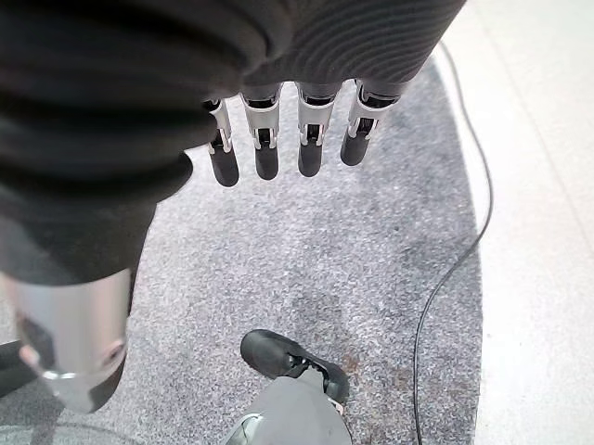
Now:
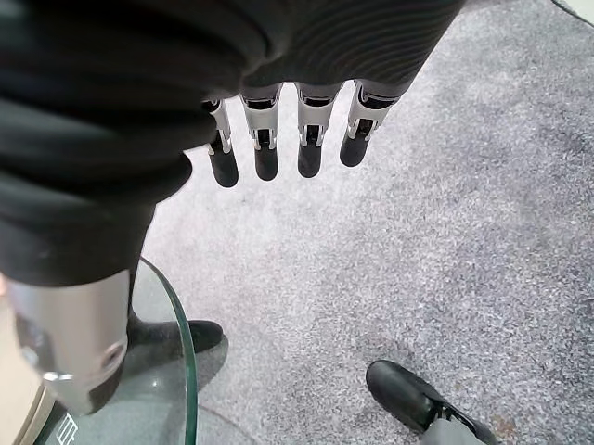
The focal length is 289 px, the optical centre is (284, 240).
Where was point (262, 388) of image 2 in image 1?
[137, 387]
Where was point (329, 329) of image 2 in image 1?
[205, 312]
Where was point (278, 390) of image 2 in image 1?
[155, 384]
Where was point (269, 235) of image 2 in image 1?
hidden
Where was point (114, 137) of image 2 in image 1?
on the gripper
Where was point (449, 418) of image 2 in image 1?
[307, 369]
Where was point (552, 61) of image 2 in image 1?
hidden
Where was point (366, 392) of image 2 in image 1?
[241, 363]
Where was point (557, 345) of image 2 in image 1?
[386, 289]
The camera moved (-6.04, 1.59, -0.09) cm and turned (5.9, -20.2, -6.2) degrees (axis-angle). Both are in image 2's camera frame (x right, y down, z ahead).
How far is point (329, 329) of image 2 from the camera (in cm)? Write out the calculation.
Match in image 1: (205, 312)
Lens distortion: small
Without the rotation = (205, 312) rotated by (-5.9, 20.2, 6.2) degrees = (299, 338)
Parallax in x = 299 - 329 = -30 px
Pixels from centre = 299 - 284 = 15 px
Depth = (focal length * move right - pixels from centre * move ahead) / parallax = (289 * (-6.04) - 15 * (-0.09)) / (-30) = (-1745.56 - (-1.35)) / (-30) = -1744.21 / (-30) = 58.1 cm
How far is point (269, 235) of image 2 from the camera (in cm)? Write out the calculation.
Match in image 1: hidden, so can't triangulate
Estimated depth: about 73.5 cm
